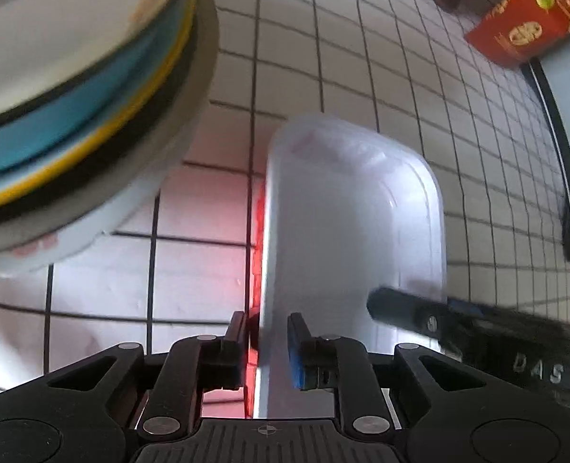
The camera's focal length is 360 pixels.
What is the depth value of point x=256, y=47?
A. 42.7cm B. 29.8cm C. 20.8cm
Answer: C.
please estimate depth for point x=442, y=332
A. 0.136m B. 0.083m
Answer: A.
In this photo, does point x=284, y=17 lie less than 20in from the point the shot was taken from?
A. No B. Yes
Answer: B.
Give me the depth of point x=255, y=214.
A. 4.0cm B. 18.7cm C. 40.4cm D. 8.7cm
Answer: B.
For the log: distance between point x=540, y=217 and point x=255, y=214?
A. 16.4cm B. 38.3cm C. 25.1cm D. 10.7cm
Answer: B.
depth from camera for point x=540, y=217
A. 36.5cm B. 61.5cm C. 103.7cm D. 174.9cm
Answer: A.
